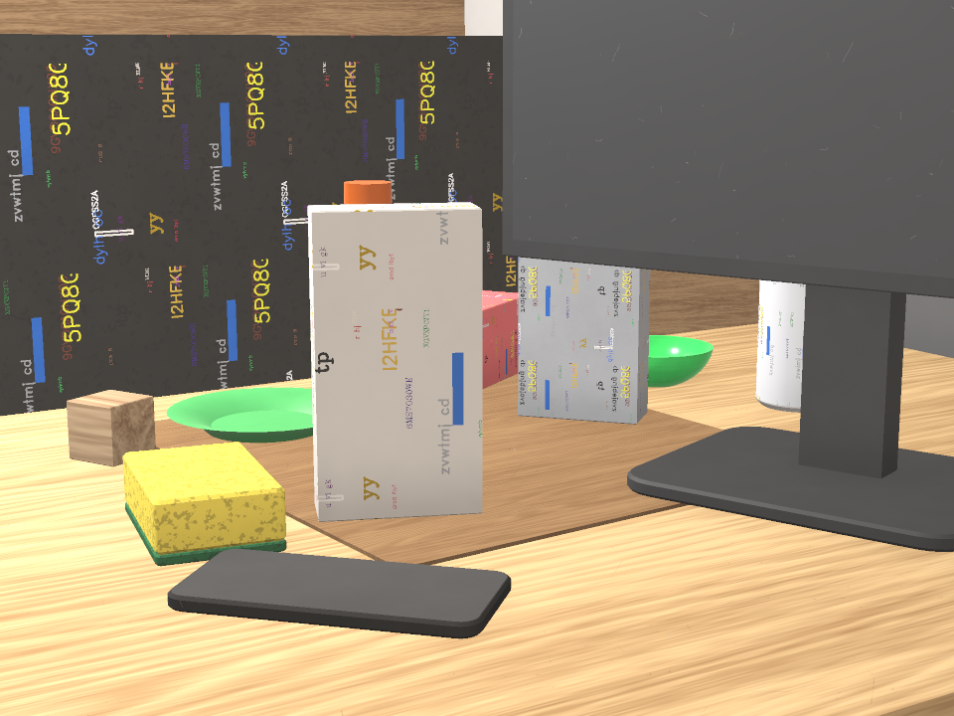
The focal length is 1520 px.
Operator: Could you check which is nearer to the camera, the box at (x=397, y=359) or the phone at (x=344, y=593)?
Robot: the phone
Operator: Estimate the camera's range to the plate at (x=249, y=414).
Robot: about 1.130 m
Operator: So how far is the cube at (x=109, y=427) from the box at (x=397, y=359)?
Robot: about 0.242 m
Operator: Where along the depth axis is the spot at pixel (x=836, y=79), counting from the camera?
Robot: about 0.900 m
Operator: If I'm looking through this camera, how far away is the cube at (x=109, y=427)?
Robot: about 1.005 m
